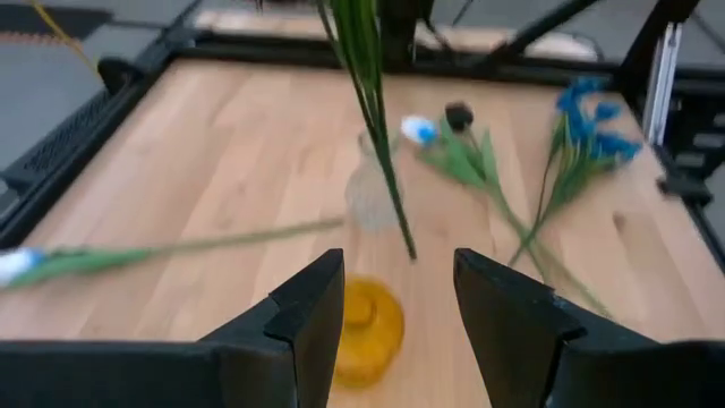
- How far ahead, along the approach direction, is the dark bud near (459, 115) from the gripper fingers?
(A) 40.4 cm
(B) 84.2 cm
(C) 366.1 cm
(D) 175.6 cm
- A
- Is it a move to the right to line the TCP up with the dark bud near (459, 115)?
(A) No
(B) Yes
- B
